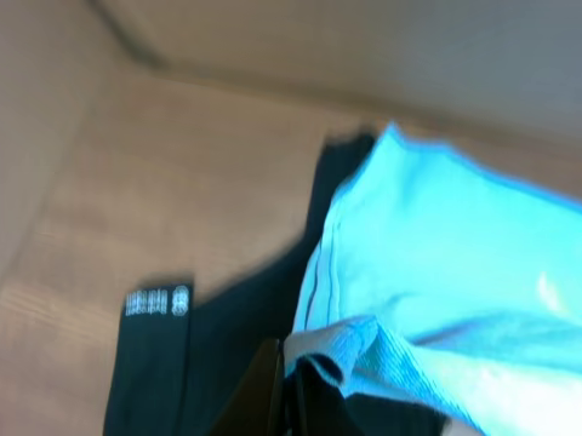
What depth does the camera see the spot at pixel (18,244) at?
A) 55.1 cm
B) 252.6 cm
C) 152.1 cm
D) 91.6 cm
A
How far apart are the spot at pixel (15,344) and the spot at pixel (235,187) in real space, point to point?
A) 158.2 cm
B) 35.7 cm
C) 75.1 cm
B
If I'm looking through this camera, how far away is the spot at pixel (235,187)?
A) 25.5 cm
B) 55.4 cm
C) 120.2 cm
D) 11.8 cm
B
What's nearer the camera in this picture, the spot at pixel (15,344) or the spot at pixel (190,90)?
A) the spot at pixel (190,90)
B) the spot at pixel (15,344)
B
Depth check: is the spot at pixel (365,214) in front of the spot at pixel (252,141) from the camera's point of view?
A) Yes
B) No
A
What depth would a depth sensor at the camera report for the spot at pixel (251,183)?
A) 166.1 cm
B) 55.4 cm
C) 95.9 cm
B
